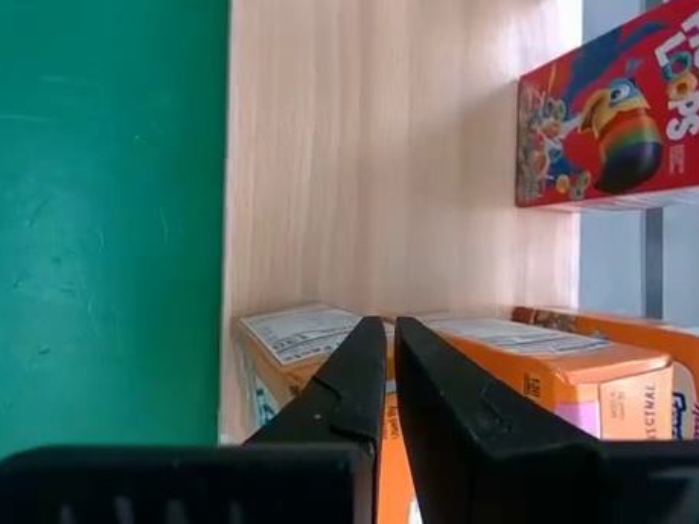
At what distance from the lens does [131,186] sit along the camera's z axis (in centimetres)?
24.2

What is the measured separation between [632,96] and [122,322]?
24.7 centimetres

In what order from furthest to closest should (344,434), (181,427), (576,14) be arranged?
1. (576,14)
2. (181,427)
3. (344,434)

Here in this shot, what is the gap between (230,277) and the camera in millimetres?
217

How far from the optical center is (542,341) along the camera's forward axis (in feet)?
0.519

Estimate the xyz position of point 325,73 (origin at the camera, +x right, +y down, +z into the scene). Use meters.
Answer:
(-0.011, -0.087, 0.229)

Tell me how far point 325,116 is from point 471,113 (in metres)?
0.078

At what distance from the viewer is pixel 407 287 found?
0.797ft

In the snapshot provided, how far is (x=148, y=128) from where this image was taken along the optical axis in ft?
0.799

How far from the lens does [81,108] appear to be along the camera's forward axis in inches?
9.21

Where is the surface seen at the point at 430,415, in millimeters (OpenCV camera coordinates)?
(13, 24, 77)

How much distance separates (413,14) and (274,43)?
72 millimetres

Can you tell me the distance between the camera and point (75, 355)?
9.26 inches

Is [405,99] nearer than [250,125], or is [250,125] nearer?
[250,125]

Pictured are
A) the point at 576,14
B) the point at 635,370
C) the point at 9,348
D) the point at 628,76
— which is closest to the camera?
the point at 635,370

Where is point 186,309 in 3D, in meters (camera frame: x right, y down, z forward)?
(-0.082, 0.024, 0.251)

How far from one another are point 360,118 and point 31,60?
154 mm

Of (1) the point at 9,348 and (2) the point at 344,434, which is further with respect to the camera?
(1) the point at 9,348

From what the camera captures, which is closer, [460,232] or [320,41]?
[320,41]

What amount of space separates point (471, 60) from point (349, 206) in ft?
0.334

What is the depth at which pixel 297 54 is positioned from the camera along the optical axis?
0.225 meters

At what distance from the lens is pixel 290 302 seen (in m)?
0.225

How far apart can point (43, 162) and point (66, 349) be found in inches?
3.46
